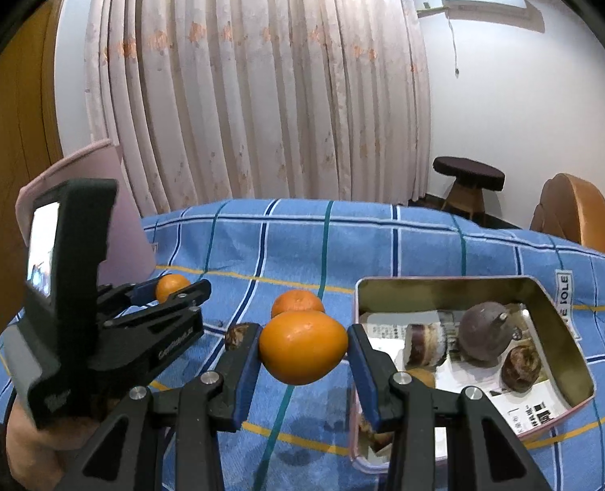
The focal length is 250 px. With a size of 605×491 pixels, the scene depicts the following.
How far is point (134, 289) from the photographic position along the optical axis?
16.7cm

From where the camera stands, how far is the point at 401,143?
5.681 ft

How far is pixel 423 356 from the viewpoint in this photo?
151 millimetres

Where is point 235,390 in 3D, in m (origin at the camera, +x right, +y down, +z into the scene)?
(-0.021, 0.046, 0.067)

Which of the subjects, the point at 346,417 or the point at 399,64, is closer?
the point at 346,417

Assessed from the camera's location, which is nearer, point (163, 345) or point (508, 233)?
point (163, 345)

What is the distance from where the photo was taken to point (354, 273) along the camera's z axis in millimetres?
259

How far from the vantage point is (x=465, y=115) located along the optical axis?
1.66m

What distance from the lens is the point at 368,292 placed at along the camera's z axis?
20.8 centimetres

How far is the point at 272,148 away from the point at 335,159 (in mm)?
374

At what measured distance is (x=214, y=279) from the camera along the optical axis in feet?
0.95

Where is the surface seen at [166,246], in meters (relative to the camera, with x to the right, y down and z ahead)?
(-0.221, -0.001, 0.361)

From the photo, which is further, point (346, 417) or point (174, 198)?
point (174, 198)

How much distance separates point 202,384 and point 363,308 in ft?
0.59

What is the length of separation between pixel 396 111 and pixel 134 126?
1.72 meters

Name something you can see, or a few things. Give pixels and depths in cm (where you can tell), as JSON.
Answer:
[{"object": "open pink tin", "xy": [442, 283], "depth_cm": 19.1}, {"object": "tall pink pitcher", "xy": [127, 238], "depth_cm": 28.1}, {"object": "orange fruit", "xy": [419, 376]}]

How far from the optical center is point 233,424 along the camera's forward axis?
5.6 cm

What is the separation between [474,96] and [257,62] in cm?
189.5
